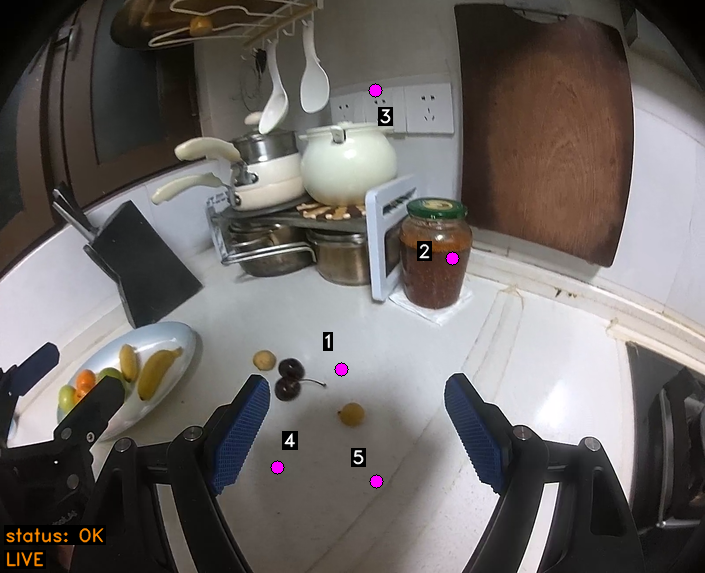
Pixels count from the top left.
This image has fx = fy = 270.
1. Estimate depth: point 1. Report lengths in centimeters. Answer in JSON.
{"value_cm": 31.2}
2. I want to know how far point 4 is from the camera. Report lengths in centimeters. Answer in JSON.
{"value_cm": 21.3}
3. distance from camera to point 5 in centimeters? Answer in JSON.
{"value_cm": 19.9}
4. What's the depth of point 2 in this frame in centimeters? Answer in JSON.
{"value_cm": 32.9}
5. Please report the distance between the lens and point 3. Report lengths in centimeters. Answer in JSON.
{"value_cm": 38.0}
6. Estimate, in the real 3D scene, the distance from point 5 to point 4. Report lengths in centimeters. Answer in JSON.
{"value_cm": 9.2}
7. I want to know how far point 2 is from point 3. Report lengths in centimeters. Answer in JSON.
{"value_cm": 34.3}
